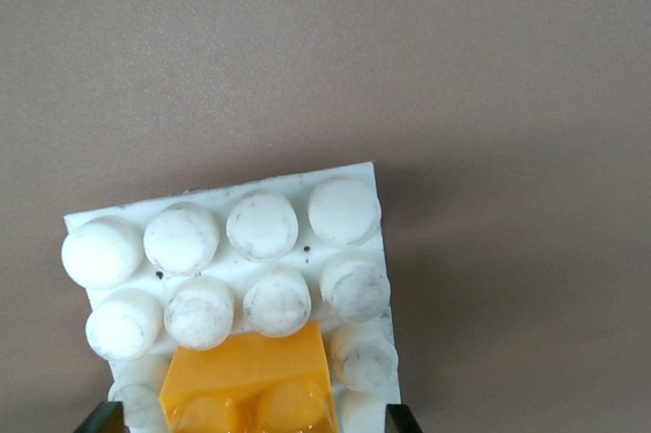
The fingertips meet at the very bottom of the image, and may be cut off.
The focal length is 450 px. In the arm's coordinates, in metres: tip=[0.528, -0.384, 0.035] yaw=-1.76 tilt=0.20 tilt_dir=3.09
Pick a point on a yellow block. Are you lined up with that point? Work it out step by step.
Yellow block: at (248, 407)
Spot straight below the gripper: (256, 414)
Offset right in the picture ≈ -0.002 m
Offset up in the picture ≈ 0.006 m
Picture right, in the arm's axes = (cos(yaw), sin(yaw)) = (cos(-1.76), sin(-1.76)) = (-0.188, -0.982)
Picture up, in the arm's axes = (-sin(yaw), cos(yaw)) = (0.982, -0.188)
Move = offset right × picture right + offset up × picture up = -0.002 × (-0.188, -0.982) + 0.006 × (0.982, -0.188) = (0.006, 0.001) m
New position = tip + move = (0.528, -0.384) + (0.006, 0.001) = (0.534, -0.383) m
Length of the move = √(0.006² + 0.001²) = 0.006 m
Lined up (within 0.02 m)? 0.006 < 0.02, so yes
